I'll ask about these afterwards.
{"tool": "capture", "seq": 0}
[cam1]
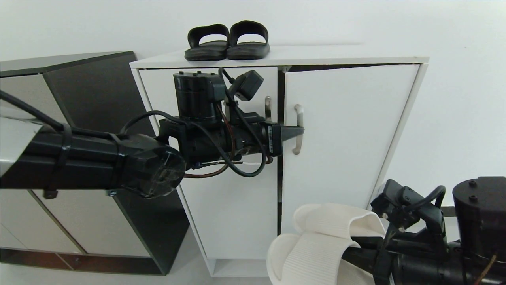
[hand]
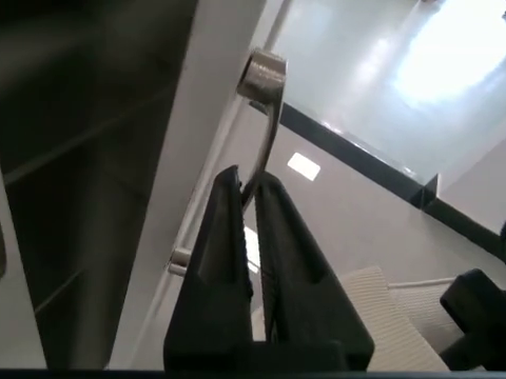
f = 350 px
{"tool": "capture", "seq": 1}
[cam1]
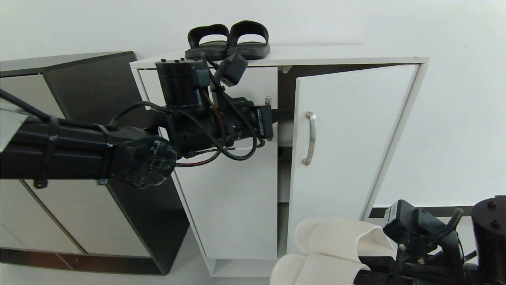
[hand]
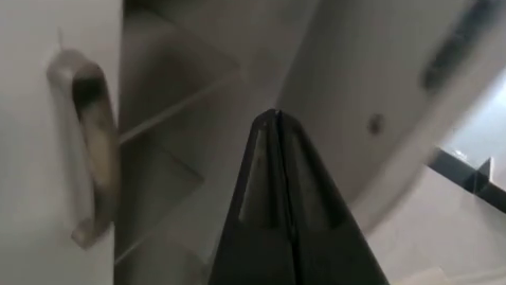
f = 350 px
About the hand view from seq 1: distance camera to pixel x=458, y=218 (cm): 68
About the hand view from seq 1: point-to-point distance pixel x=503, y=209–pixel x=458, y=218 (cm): 11
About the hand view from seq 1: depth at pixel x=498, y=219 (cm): 68
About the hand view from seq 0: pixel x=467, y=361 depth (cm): 23
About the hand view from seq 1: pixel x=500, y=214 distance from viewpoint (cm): 69
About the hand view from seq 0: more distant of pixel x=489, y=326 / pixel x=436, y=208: pixel x=436, y=208
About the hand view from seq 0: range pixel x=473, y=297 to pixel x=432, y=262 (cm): 51
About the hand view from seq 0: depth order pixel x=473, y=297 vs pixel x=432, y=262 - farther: pixel x=432, y=262
